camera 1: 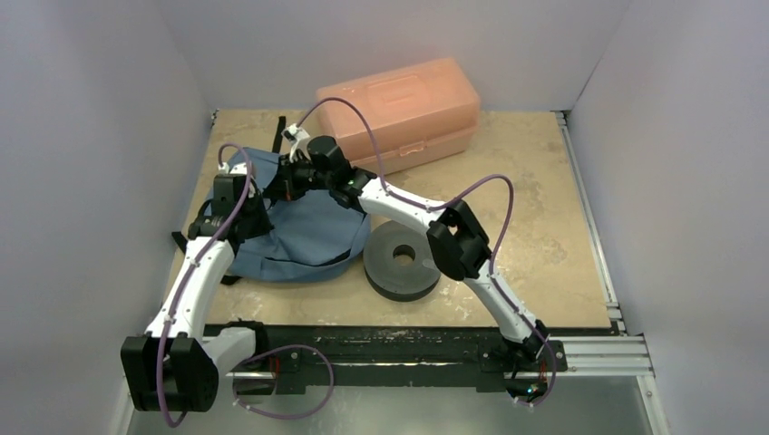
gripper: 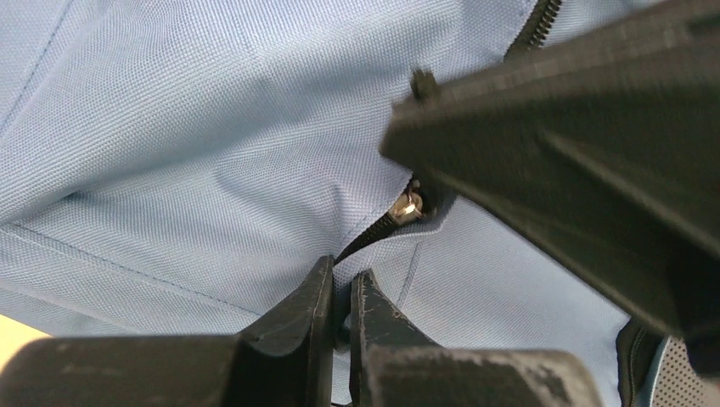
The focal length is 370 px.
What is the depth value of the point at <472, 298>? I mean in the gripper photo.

The camera is 174 mm from the point at <472, 298>.

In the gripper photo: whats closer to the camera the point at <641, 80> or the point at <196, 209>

I'd say the point at <641, 80>.

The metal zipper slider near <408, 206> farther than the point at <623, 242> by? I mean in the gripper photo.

Around 58 mm deeper.

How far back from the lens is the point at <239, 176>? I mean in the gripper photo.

It's about 150 mm away.

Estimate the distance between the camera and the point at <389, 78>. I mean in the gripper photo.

138 mm or so.

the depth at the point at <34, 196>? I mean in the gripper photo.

Around 134 mm.

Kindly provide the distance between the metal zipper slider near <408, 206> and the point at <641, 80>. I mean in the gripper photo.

Close to 85 mm.

